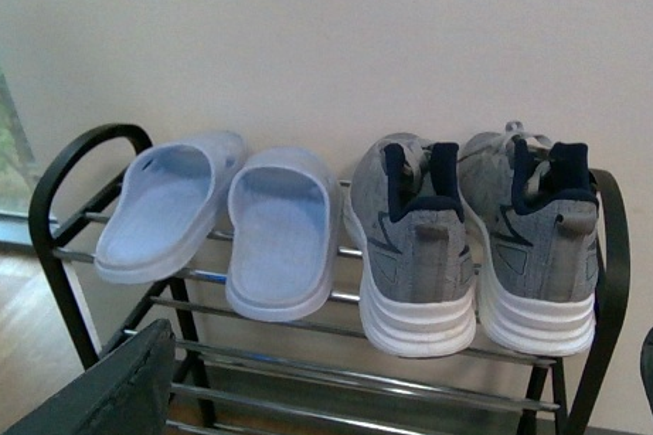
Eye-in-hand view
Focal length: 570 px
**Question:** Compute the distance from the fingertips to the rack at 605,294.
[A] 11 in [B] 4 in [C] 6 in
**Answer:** [A]

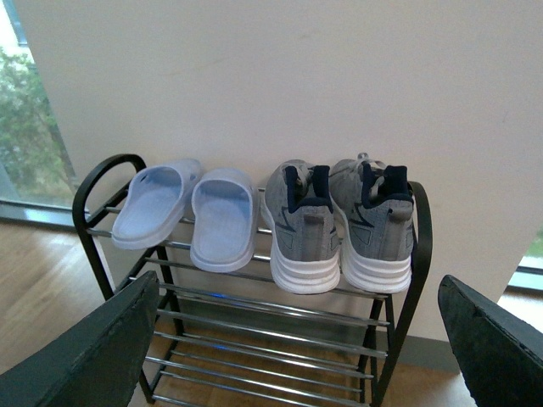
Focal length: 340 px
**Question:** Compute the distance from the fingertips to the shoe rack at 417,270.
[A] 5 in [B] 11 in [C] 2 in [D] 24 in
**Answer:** [B]

